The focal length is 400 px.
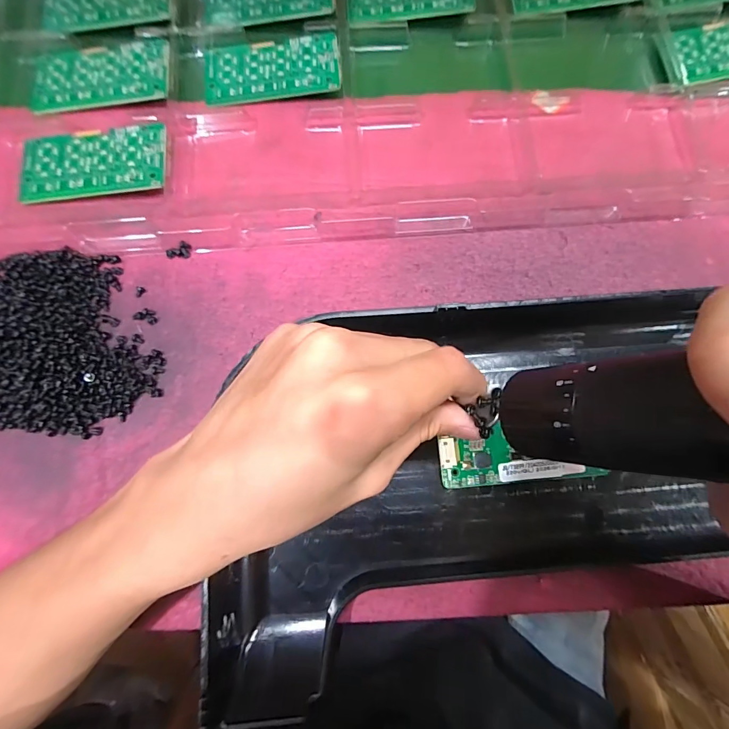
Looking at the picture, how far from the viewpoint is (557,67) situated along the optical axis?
310 mm

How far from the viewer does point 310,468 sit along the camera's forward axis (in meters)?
0.126

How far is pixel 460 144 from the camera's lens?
0.281 metres

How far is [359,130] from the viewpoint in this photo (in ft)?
0.911

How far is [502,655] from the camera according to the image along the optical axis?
0.351 m

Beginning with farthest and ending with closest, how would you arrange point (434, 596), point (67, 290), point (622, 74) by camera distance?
point (622, 74) > point (67, 290) > point (434, 596)

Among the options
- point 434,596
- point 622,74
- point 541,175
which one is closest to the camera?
point 434,596

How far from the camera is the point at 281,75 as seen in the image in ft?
0.925

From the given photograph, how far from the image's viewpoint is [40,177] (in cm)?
25.9

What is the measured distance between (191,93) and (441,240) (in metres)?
0.201

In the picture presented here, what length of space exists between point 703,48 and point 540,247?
21.1 cm

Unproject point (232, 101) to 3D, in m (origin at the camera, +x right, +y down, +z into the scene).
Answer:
(-0.092, -0.183, 0.281)

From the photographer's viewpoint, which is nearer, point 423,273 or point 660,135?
point 423,273

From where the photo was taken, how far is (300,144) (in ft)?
0.907

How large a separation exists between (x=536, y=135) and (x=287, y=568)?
0.324 m

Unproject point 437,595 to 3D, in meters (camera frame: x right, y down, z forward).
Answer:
(0.040, 0.127, 0.221)

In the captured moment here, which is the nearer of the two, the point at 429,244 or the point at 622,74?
the point at 429,244

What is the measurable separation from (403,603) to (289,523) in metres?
0.118

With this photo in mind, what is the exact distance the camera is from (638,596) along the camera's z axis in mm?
222

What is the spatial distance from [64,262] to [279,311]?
0.441ft

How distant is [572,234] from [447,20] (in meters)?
0.189

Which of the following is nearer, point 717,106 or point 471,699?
point 717,106

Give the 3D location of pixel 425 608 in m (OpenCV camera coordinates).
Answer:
(0.033, 0.133, 0.220)
